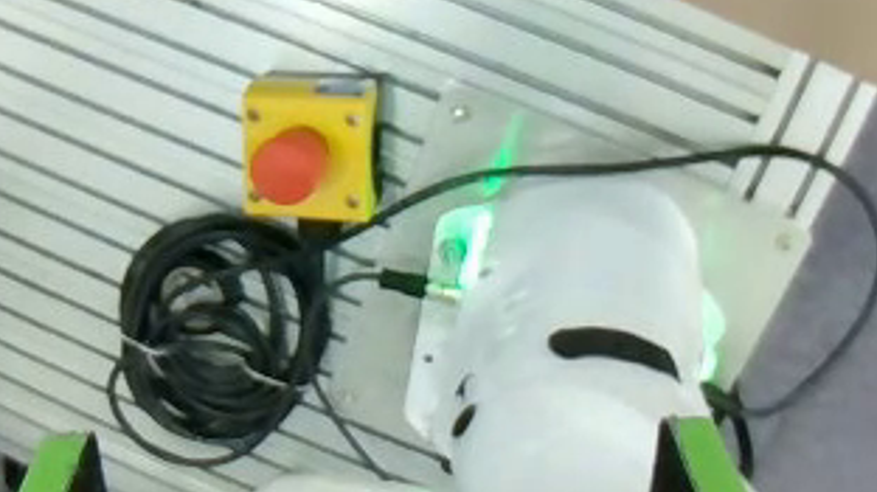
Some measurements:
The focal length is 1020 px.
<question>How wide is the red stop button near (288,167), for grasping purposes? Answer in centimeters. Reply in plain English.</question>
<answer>To fit around the red stop button near (288,167), the fingers should spread 4.0 cm.</answer>
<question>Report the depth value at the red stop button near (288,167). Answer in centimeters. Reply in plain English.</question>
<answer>The depth at the red stop button near (288,167) is 53.5 cm.</answer>
